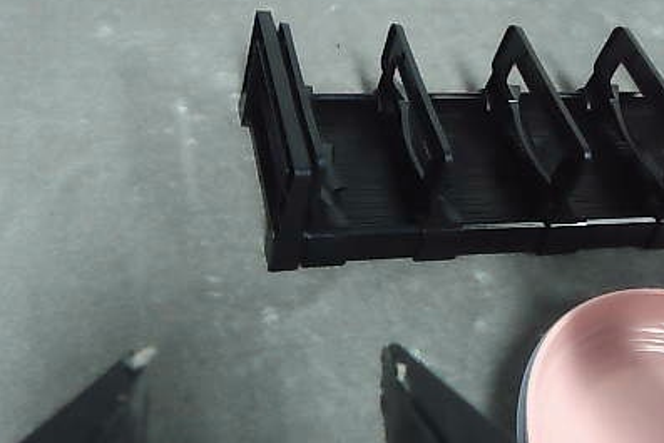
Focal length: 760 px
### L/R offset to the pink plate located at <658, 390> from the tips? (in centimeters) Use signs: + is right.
19.9

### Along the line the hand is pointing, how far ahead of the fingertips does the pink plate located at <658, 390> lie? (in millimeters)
225

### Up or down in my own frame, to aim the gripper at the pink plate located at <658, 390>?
down

